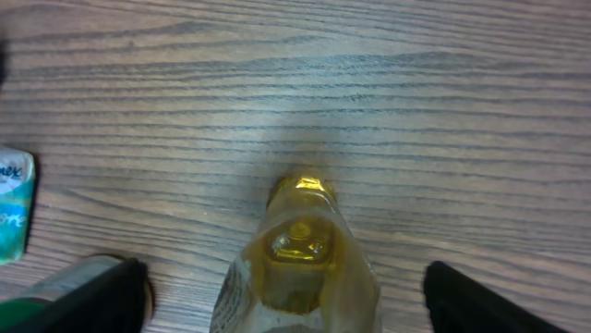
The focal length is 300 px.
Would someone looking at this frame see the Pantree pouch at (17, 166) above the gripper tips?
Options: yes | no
yes
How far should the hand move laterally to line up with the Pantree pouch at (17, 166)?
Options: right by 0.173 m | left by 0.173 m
left by 0.173 m
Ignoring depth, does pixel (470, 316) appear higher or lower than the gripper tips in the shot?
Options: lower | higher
lower
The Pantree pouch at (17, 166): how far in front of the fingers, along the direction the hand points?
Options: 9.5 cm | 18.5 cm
9.5 cm
